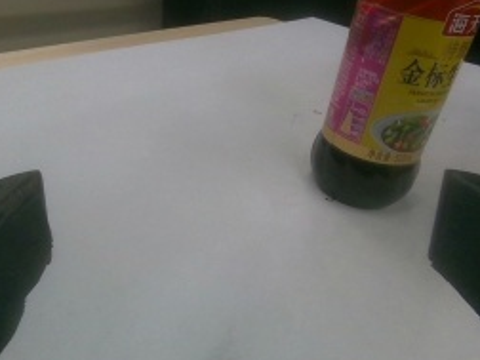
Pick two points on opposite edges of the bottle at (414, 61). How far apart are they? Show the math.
Actual span: about 5.9 cm
Edges: (349, 34), (454, 78)
Span in the image = sqrt((454 - 349)^2 + (78 - 34)^2) = 114 px
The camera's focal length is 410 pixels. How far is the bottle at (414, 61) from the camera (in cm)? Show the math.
Depth = focal length * actual span / span in the image = 410 * 5.9 / 114 = 21.2 cm
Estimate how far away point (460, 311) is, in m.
0.20
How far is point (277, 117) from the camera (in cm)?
35.8
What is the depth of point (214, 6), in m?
1.48
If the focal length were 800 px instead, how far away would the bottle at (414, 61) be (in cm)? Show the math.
Depth = focal length * actual span / span in the image = 800 * 5.9 / 114 = 41.4 cm
